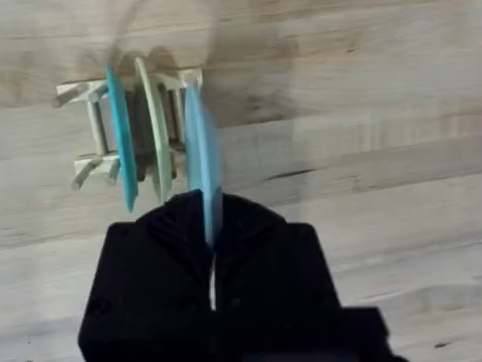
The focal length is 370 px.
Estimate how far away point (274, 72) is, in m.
0.346
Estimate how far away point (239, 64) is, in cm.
34.0
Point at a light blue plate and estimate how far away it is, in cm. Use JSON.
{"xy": [115, 89], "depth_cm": 23.8}
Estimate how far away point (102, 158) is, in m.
0.337
